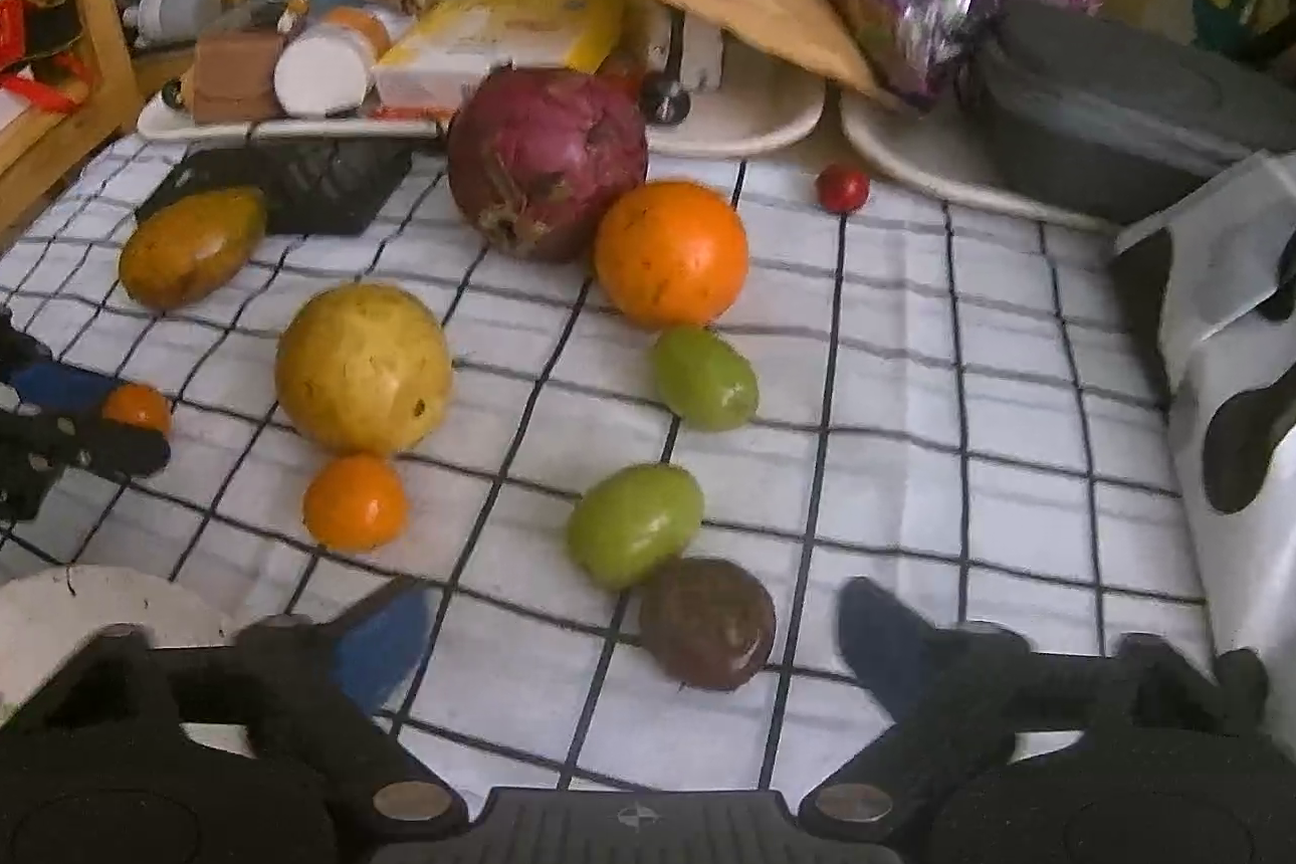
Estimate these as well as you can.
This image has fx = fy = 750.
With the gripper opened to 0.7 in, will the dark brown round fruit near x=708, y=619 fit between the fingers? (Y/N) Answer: N
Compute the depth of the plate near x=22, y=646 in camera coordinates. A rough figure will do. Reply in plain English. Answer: The camera depth at the plate near x=22, y=646 is 6 in.
